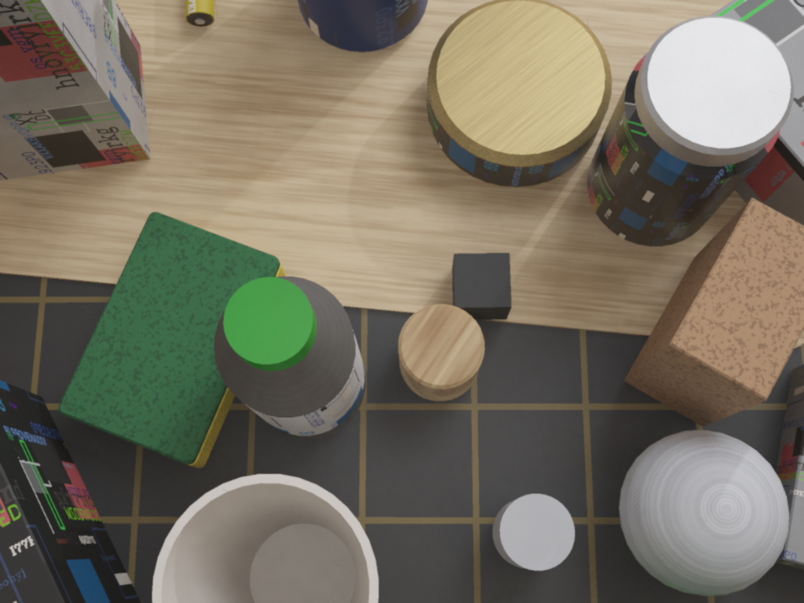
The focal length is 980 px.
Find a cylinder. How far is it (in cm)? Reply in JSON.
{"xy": [534, 532], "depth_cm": 39.8}
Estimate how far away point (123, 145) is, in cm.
46.1
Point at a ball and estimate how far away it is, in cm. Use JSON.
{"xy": [703, 513], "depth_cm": 37.4}
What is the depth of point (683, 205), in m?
0.404
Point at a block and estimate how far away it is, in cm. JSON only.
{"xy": [482, 284], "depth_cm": 43.7}
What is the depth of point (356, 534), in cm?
32.8
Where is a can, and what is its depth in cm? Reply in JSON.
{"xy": [517, 92], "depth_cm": 44.8}
